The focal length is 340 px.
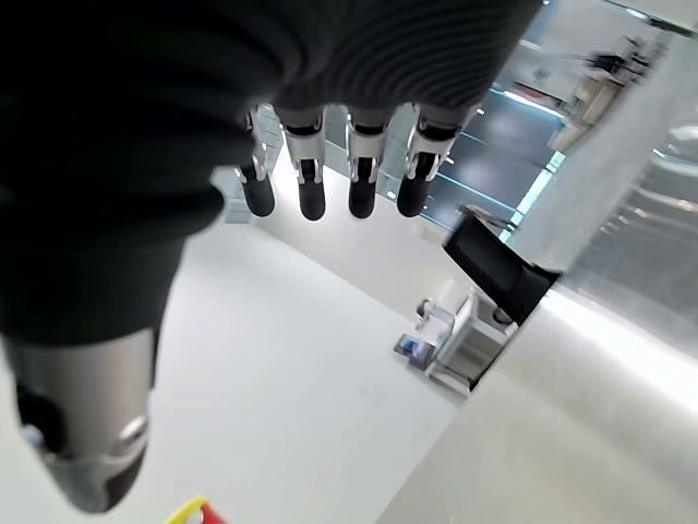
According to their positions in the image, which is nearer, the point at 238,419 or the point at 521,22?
the point at 521,22

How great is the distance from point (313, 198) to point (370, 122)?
6.8 cm

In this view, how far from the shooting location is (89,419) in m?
0.060

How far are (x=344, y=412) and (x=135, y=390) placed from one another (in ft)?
4.377

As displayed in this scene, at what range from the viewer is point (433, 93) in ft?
0.273

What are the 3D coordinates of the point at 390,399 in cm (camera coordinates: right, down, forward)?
(25.2, 51.7, 147.1)

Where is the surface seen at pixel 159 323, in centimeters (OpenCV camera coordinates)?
(-3.2, 0.9, 6.5)

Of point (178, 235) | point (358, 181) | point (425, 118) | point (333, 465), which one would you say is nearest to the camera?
point (178, 235)

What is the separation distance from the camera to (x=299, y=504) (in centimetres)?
95.2

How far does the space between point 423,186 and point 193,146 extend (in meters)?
0.135

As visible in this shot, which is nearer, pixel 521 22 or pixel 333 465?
pixel 521 22

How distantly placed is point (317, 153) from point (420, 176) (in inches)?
1.95

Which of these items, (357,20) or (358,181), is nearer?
(357,20)

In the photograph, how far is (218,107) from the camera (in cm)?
5.2

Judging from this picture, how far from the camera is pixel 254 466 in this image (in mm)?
1002

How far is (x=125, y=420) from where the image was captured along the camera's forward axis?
65 mm

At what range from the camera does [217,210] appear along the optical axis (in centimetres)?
6.2

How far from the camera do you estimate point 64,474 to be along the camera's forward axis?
6.3 centimetres

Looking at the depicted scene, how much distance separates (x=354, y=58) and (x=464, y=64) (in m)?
0.024

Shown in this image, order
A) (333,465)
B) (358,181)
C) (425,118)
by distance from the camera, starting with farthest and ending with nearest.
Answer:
(333,465), (358,181), (425,118)

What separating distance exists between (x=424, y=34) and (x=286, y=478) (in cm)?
114.0

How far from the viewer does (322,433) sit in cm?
117.9

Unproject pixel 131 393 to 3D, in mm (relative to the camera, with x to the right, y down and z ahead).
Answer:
(-37, 21, 63)
